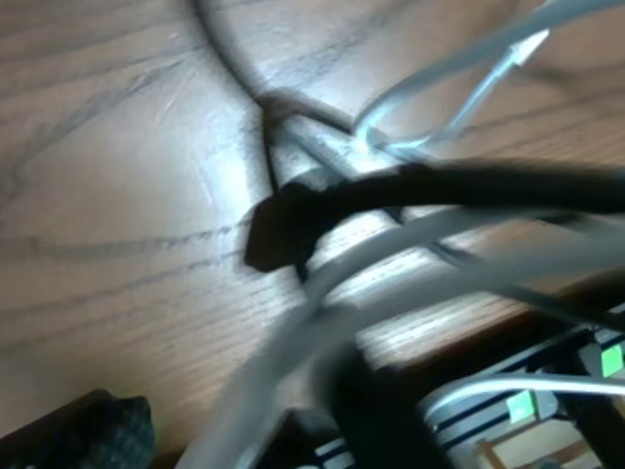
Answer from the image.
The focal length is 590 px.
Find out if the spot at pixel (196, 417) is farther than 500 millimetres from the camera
No

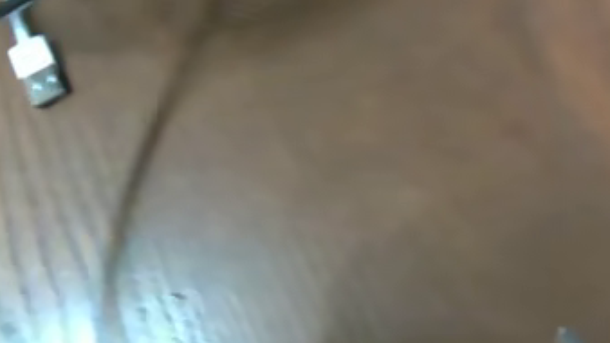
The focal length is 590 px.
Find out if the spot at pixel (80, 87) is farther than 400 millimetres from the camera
No

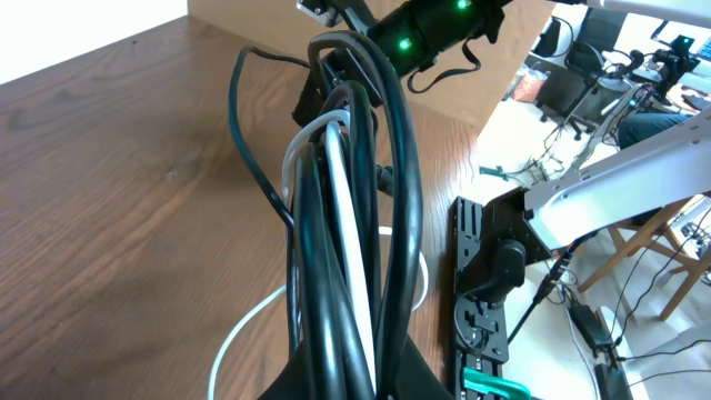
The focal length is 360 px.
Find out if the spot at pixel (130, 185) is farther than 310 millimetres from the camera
Yes

